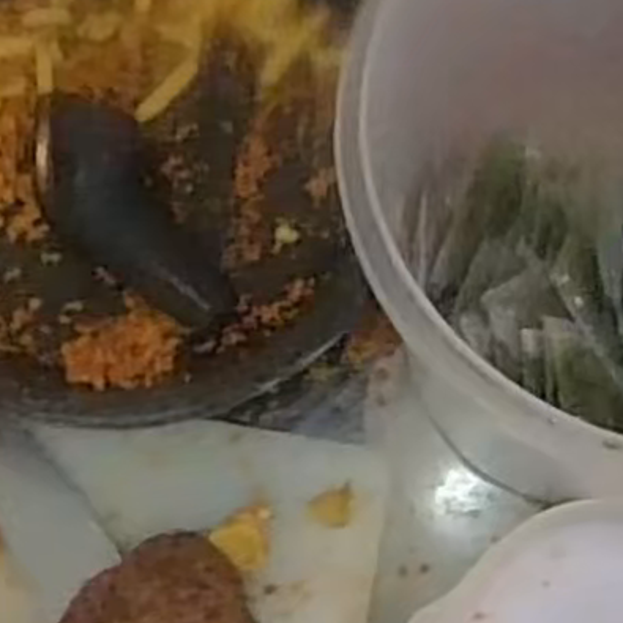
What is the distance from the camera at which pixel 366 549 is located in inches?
23.38

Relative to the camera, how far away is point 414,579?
0.604m

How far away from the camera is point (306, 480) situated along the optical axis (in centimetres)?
60.9

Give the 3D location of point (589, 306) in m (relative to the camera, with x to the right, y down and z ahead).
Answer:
(0.137, -0.002, 0.571)

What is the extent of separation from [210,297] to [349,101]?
203 mm

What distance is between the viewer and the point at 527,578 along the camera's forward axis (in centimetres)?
54.7

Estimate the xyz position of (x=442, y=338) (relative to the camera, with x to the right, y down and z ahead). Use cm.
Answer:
(4.4, 0.9, 39.3)

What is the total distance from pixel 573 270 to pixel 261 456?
0.618 ft

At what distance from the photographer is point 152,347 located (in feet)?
1.930

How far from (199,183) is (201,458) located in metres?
0.144

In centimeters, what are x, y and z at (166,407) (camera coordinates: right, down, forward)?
(-6.9, 4.7, 58.0)

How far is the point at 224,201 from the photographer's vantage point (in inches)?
24.77

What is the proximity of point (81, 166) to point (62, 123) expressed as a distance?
0.073 feet

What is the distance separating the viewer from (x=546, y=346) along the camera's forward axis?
554mm

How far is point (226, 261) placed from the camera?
0.610 metres

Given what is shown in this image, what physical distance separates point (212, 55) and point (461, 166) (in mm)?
161

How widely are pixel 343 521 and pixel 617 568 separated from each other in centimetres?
14.1

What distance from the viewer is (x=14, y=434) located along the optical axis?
0.615 metres
